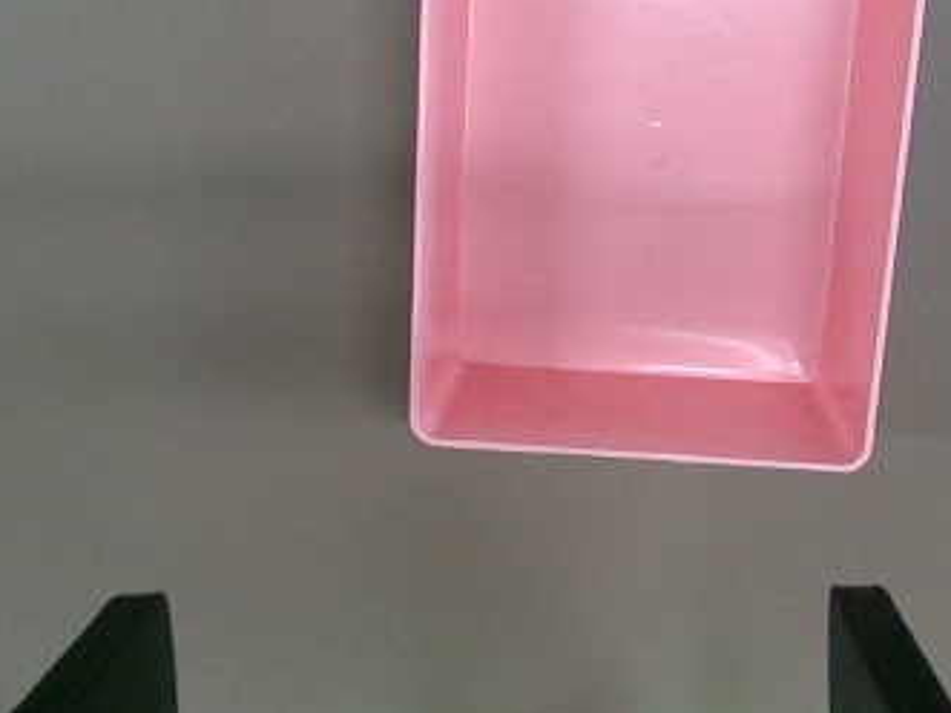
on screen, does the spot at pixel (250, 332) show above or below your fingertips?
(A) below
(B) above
(B)
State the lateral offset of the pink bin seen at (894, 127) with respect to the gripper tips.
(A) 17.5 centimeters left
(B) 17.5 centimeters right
(B)
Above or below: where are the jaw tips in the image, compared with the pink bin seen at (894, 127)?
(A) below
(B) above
(A)
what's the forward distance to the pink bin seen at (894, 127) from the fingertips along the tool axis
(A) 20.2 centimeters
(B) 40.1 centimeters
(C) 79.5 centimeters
(B)
